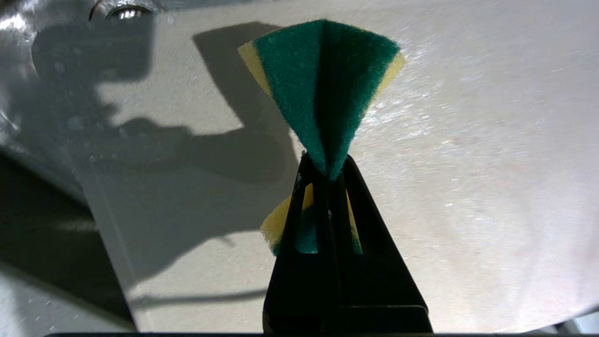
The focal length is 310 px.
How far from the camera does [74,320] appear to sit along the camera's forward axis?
27.5 cm

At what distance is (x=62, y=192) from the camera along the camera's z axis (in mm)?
427

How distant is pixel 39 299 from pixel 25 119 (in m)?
0.264

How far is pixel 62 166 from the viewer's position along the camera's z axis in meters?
0.423

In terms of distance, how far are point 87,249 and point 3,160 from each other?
169 mm

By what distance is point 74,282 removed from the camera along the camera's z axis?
0.982ft

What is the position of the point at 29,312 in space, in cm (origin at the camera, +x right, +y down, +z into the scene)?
(-23.2, 12.1, 25.9)

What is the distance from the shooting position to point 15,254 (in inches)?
10.76

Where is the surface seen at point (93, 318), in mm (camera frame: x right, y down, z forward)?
(-195, 138, 283)

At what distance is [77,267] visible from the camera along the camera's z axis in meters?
0.321

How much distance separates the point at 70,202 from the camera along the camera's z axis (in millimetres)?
434

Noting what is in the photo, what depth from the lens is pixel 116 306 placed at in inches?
12.41
